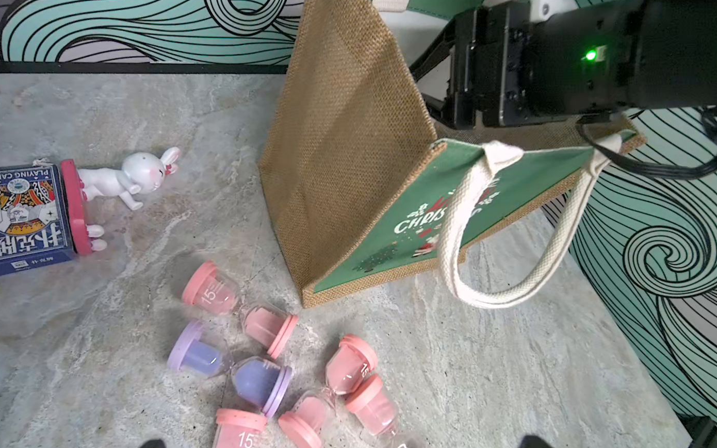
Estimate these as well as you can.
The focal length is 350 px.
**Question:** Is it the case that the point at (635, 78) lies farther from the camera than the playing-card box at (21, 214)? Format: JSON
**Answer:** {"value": false}

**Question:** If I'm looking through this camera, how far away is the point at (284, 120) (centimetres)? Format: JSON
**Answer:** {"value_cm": 34.8}

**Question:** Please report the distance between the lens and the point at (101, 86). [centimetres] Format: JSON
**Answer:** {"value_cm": 40.2}

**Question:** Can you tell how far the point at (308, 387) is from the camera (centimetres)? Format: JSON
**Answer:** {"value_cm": 33.5}

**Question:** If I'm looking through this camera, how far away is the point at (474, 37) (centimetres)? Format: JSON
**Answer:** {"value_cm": 24.1}

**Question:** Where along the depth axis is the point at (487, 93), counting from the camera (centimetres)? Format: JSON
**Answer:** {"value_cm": 24.0}

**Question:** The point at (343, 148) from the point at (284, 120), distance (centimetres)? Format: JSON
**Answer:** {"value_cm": 11.1}

